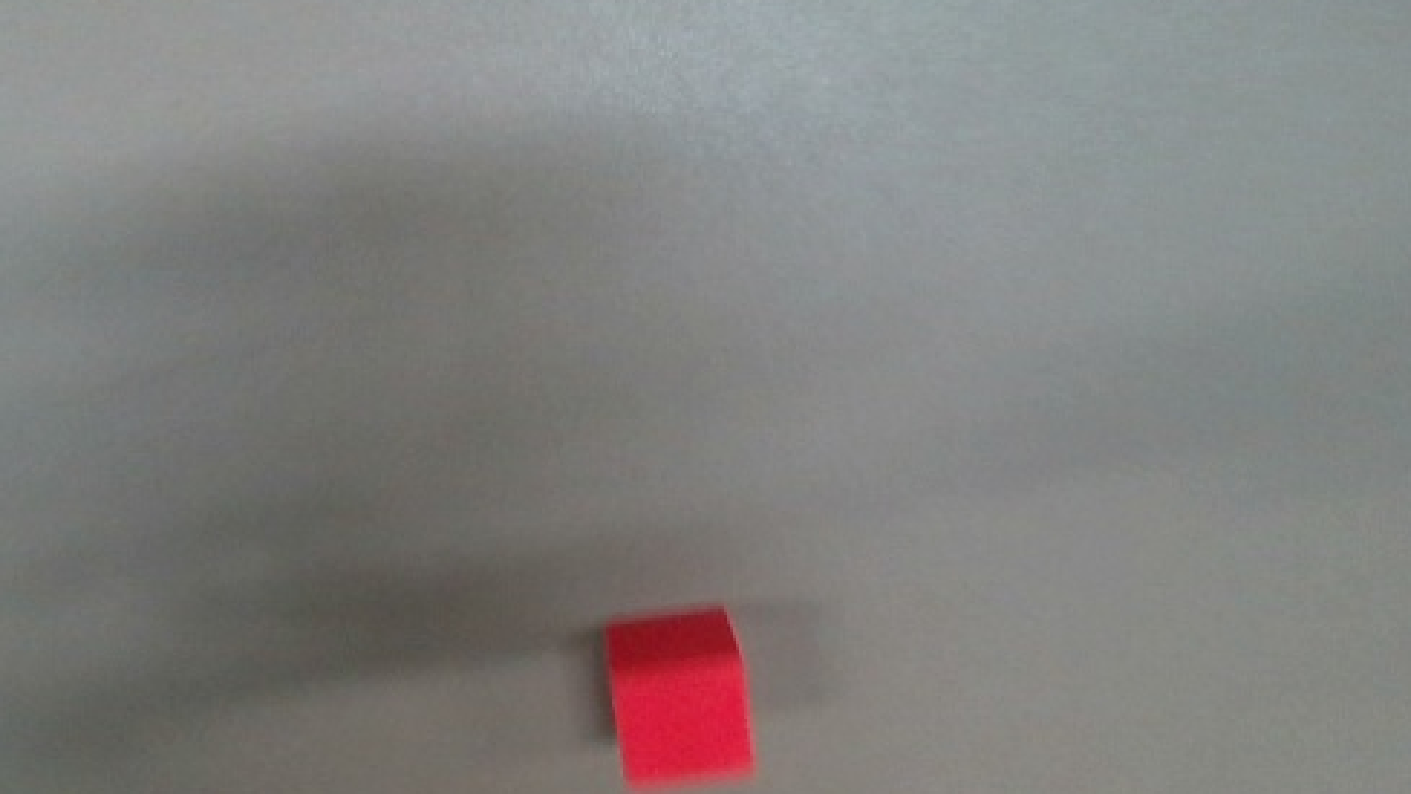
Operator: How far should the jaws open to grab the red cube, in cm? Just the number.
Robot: 3.7
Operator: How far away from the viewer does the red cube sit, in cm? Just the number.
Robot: 29.8
